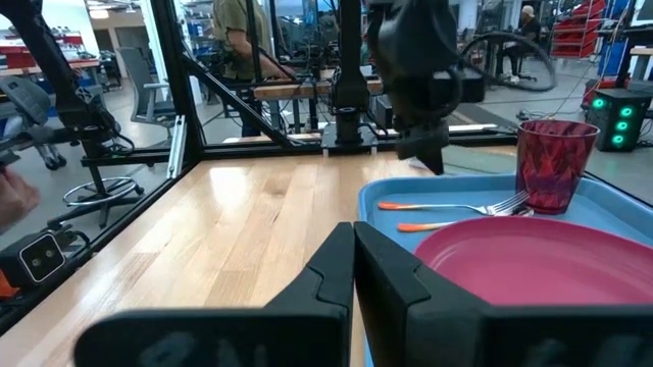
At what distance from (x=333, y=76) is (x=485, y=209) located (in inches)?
16.75

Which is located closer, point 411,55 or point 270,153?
point 411,55

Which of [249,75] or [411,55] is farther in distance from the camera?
[249,75]

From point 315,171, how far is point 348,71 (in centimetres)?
21.3

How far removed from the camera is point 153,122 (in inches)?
117.95

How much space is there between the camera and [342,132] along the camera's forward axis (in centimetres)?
74.1

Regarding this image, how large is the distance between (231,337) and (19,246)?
44.2cm

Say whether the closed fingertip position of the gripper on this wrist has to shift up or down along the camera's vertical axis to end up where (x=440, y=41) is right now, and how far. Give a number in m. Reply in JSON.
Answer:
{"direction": "up", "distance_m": 0.148}

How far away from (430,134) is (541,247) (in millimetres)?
175

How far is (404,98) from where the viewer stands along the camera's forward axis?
35.5 cm

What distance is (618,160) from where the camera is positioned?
8.892 ft

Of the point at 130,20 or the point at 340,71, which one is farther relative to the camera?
the point at 130,20

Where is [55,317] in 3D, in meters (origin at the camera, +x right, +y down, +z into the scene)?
(-0.267, 0.134, 0.323)

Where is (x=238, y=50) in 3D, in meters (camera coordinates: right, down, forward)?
(-0.522, -0.787, 1.961)

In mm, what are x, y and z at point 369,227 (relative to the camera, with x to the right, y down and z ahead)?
(13, 14, 99)

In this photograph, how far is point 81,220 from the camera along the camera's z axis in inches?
82.32

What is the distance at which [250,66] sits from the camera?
6.603 ft

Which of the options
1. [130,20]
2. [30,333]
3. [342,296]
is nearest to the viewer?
[342,296]

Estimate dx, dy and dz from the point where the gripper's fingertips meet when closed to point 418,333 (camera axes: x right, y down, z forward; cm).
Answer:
(0.5, 0.6, -5.6)

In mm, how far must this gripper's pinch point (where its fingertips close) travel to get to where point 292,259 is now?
293

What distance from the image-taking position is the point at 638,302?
0.29 meters

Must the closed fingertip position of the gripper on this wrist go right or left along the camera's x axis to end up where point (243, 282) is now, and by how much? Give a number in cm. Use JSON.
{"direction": "left", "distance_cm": 10.0}

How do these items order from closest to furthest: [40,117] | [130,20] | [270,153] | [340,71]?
[340,71] → [270,153] → [40,117] → [130,20]

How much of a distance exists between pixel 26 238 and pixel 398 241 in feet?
1.38

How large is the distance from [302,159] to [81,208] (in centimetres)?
206.7

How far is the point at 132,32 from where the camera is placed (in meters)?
4.09

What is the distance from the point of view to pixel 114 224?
0.49 m
